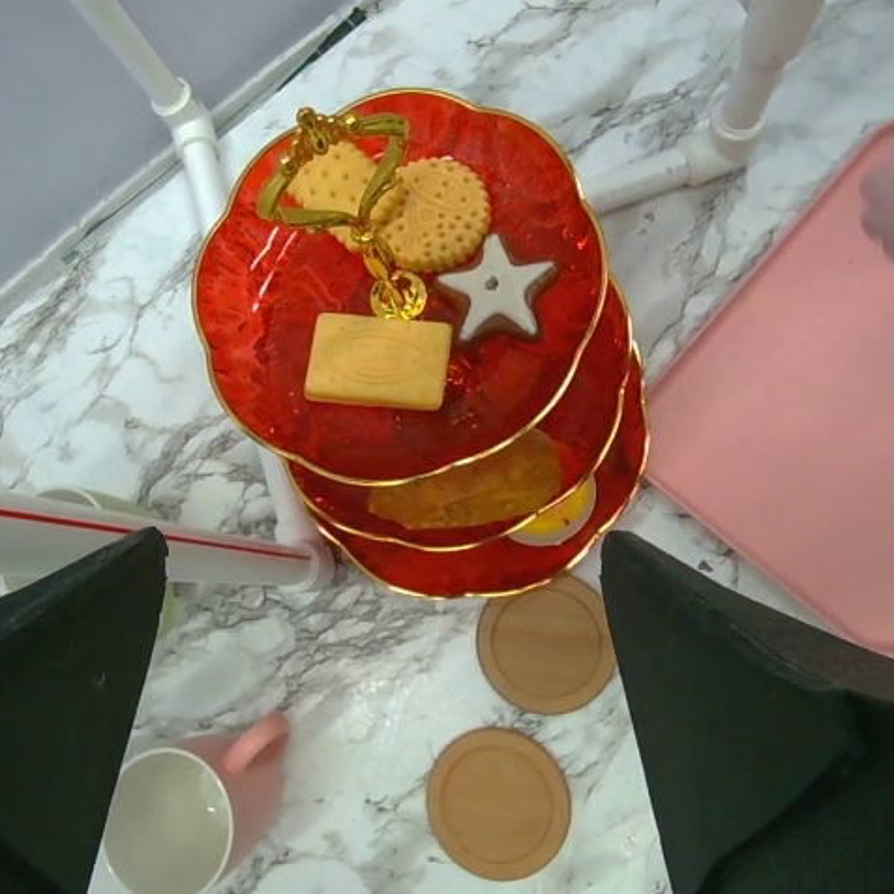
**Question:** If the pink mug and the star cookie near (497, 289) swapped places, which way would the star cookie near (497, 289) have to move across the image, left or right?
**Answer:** left

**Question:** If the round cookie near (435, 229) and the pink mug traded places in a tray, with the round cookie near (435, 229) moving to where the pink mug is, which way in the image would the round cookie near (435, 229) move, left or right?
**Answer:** left

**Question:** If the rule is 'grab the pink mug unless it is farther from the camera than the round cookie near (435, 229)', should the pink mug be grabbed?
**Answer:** no

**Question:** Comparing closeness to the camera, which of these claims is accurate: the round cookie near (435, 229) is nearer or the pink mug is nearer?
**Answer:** the round cookie is nearer

